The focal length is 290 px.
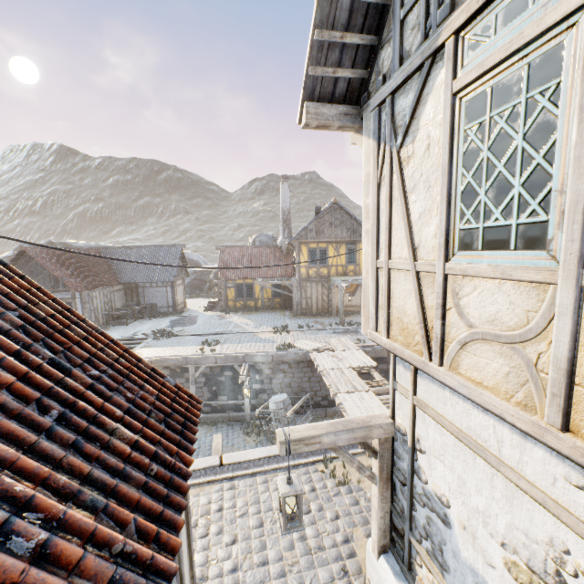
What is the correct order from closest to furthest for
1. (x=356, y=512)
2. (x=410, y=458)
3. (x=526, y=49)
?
(x=526, y=49), (x=410, y=458), (x=356, y=512)

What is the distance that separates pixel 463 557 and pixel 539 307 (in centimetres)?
268

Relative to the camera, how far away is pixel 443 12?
2508mm

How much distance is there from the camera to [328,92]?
3.90 meters

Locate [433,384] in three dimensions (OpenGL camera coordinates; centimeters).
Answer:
(151, -98, -310)

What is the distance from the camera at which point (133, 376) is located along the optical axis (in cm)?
363

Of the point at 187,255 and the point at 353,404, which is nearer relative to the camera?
the point at 353,404

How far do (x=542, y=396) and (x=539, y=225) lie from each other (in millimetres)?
1063

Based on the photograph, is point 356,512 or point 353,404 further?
point 353,404

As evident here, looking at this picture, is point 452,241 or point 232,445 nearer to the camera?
point 452,241

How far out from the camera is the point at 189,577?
3283mm

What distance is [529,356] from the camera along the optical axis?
1896 millimetres

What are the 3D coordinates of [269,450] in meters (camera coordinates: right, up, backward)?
(-0.58, -4.09, -7.55)

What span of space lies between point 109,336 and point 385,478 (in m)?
4.21

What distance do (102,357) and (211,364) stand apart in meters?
11.9

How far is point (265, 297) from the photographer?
26344 mm

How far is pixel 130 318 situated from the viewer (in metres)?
22.1

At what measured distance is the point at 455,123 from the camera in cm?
237

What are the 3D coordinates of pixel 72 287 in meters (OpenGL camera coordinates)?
(-14.28, 0.27, -19.00)

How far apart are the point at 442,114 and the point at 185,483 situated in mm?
4092

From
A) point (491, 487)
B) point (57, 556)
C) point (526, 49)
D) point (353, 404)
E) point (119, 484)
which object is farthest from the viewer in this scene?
point (353, 404)

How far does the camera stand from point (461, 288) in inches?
95.1

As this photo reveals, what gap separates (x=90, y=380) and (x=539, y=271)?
12.9 ft
